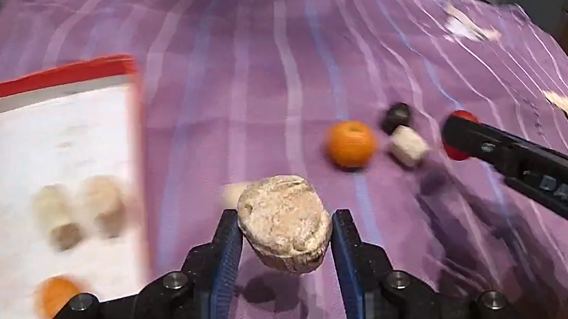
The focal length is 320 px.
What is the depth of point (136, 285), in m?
0.15
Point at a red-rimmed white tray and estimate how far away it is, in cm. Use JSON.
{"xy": [66, 125], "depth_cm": 22.6}
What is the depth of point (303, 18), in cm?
38.2
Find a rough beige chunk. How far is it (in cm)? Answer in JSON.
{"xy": [284, 219], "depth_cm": 10.2}
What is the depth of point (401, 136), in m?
0.23
